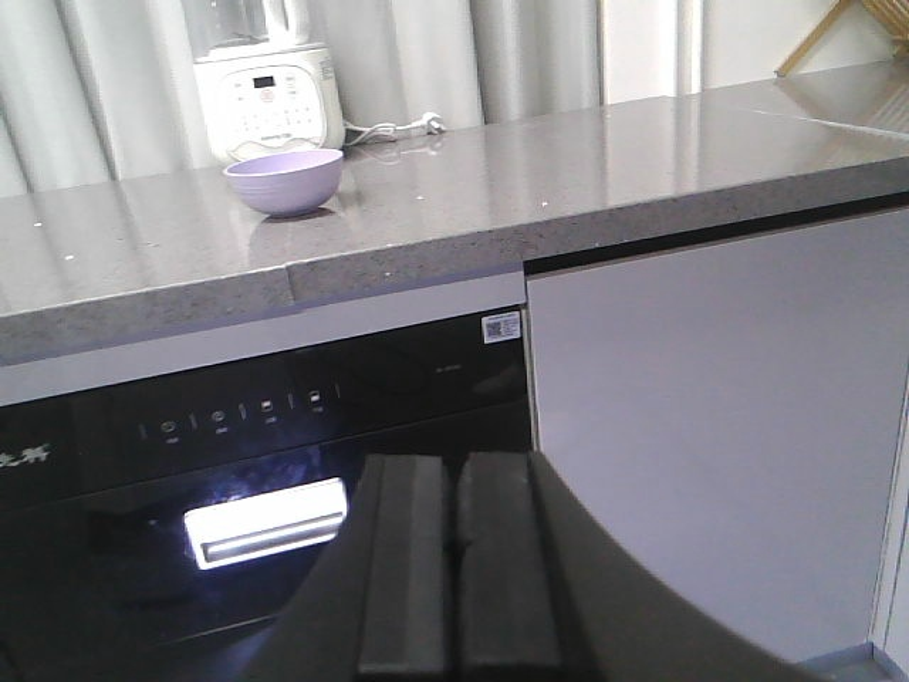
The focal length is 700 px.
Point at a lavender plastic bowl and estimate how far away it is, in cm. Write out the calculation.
Position in the image: (291, 183)
Opposite edges: (234, 191), (340, 177)
Apparent span = √((340 − 234)² + (191 − 177)²) = 107 px
True span ≈ 11.6 cm
Distance = focal length × true span / apparent span = 700 × 11.6 / 107 = 75.9 cm
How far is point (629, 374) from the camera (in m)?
0.774
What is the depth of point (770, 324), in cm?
78.5
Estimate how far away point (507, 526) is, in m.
0.091
